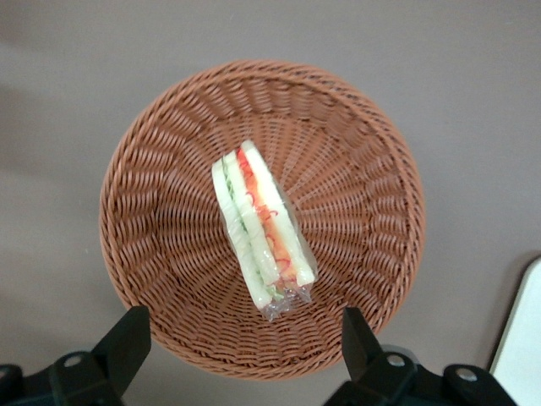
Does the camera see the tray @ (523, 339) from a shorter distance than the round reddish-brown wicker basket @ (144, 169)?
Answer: No.
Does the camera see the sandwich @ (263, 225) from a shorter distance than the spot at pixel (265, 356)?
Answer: Yes.
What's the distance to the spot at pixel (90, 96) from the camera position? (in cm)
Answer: 33.0 cm.
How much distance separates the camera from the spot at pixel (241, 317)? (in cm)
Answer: 34.7 cm.
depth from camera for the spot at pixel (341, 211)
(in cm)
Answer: 33.1 cm.
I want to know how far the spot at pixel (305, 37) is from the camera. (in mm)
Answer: 326 mm.
